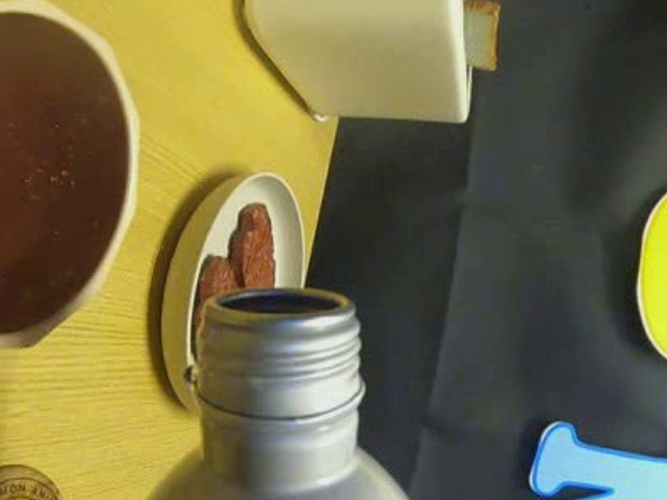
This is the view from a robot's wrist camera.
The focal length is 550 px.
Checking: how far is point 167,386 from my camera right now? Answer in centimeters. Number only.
35.0
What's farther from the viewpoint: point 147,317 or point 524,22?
point 524,22
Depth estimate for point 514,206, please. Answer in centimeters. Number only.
70.5
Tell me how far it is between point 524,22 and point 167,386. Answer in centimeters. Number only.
77.6
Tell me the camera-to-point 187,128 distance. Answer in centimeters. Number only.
37.1
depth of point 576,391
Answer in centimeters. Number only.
64.1
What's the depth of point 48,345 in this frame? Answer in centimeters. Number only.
24.3
